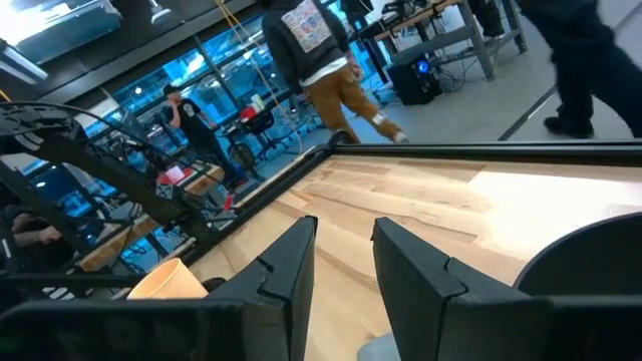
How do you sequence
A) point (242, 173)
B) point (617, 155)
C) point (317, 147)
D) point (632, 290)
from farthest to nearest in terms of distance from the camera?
point (242, 173), point (317, 147), point (617, 155), point (632, 290)

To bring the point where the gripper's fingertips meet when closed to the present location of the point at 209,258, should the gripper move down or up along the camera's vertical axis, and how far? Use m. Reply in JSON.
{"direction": "down", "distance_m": 0.147}

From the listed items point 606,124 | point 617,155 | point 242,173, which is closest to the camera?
point 617,155

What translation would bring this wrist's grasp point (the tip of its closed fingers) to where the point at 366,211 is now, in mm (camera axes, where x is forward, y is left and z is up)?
(392, -61, -29)

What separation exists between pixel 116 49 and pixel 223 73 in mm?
1154

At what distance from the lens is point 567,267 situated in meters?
0.192

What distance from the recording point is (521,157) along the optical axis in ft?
1.304

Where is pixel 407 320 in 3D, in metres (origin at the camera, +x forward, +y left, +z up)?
(0.078, -0.021, -0.034)

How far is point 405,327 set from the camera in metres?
0.079

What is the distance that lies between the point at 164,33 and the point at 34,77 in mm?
1374

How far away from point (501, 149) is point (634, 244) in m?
0.253

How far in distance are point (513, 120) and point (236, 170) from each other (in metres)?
2.910

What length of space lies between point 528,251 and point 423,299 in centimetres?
27.3

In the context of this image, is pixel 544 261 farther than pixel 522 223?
No

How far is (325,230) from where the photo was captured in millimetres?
521

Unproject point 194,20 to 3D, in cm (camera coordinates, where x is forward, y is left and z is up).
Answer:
(380.9, 147.8, 188.1)

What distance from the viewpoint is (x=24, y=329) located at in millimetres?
33

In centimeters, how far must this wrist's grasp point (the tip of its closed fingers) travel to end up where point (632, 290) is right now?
19.1

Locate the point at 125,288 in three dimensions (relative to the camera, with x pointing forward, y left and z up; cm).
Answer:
(70.0, 42.0, -23.4)

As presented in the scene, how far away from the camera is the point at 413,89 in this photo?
11.461ft

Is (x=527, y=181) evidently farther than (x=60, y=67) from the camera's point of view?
No

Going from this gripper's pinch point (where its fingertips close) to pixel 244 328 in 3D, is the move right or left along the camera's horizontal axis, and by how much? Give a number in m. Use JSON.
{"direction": "left", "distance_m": 0.018}

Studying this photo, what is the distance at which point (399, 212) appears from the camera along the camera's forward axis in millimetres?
450

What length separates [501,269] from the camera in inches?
11.20

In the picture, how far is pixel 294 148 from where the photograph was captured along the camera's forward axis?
4.244m

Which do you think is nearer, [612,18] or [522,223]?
[522,223]

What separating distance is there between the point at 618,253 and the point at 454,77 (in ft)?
11.906
